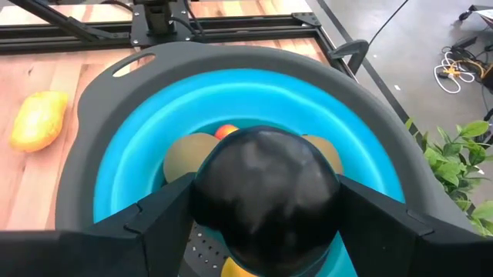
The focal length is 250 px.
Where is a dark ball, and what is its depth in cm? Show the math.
Position in the image: (266, 187)
Edges: (216, 147), (325, 251)
Span in the image = √((325 - 216)² + (251 - 147)²) = 151 px
Real span ≈ 5.3 cm
Depth = focal length · real span / span in the image = 250 · 5.3 / 151 = 8.8 cm
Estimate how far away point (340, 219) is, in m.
0.093
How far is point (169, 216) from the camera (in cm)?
7.4
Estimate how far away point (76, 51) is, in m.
0.510
